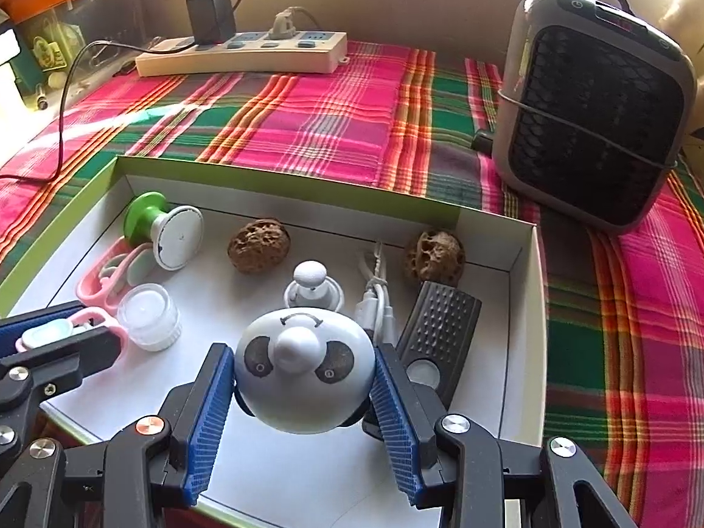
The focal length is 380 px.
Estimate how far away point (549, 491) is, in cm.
5.3
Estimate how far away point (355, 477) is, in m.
0.122
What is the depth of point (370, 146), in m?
0.254
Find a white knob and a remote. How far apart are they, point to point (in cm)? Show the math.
White knob: pixel (299, 351), depth ≈ 10.6 cm
Remote: pixel (437, 335), depth ≈ 13.2 cm
Offset in the image plane ≈ 5.2 cm
Depth offset = 13.2 - 10.6 = 2.6 cm
Straight-line distance = √(offset in the image plane² + depth offset²) = √(5.2² + 2.6²) = 5.8 cm
